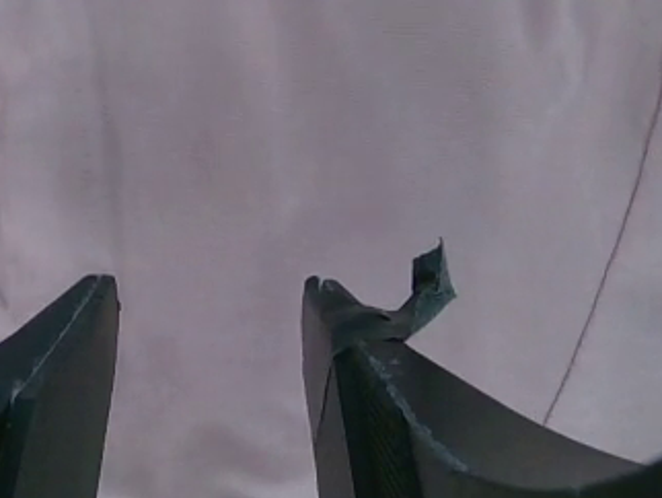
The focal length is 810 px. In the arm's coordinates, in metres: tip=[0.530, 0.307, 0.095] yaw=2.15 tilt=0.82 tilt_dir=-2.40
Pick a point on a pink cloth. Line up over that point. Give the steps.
Pink cloth: pixel (210, 7)
Going straight down, the gripper lands at: (244, 259)
Error right in the picture: about -0.009 m
Error up in the picture: about 0.062 m
Picture right, in the arm's axes = (cos(yaw), sin(yaw)) = (cos(2.15), sin(2.15)) = (-0.547, 0.837)
Picture up, in the arm's axes = (-sin(yaw), cos(yaw)) = (-0.837, -0.547)
Move = error right * picture right + error up * picture up = -0.009 * (-0.547, 0.837) + 0.062 * (-0.837, -0.547) = (-0.047, -0.041) m
New position = tip + move = (0.530, 0.307) + (-0.047, -0.041) = (0.483, 0.266) m
Length of the move = sqrt((-0.047)^2 + (-0.041)^2) = 0.062 m
Lined up before the move (within 0.02 m)? 0.062 >= 0.02, so no
